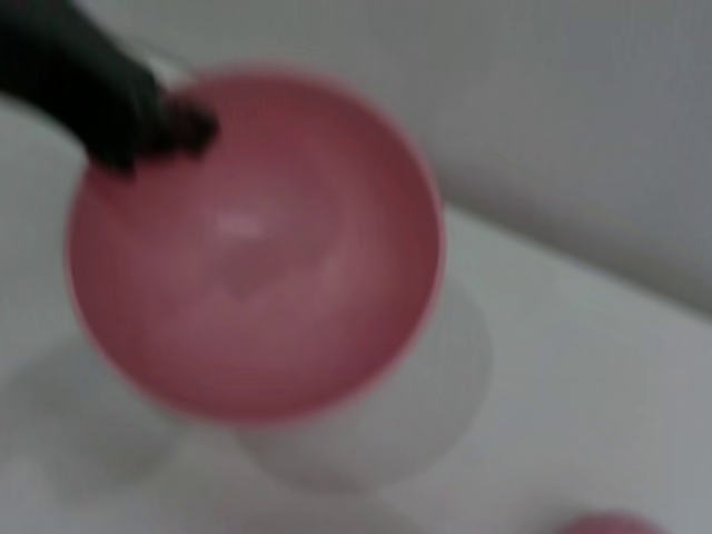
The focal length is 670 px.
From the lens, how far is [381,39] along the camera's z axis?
44.8cm

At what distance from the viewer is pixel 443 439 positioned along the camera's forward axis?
1.198 feet

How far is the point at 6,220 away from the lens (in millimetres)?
480

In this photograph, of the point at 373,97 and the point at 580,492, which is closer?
the point at 580,492

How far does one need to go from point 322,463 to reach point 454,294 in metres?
0.145

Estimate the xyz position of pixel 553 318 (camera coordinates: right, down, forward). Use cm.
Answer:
(12.0, 3.2, 42.6)

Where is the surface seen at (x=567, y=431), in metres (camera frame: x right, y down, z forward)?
(0.112, 0.089, 0.371)

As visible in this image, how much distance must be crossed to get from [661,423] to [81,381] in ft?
1.071

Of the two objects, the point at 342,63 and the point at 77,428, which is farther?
the point at 342,63

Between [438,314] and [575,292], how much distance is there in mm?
94

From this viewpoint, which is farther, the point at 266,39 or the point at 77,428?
the point at 266,39

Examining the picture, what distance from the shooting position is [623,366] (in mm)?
402

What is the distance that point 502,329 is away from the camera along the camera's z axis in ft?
1.374

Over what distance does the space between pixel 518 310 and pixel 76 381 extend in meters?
0.269

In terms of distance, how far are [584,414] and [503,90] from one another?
19.9 cm

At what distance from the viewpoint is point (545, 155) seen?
42.7 cm

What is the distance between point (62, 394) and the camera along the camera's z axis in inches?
15.03

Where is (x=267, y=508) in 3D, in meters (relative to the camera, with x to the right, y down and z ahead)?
(-0.048, 0.119, 0.337)

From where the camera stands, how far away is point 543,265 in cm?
46.2

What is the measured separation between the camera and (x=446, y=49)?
0.424 metres

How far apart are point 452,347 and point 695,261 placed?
6.11 inches
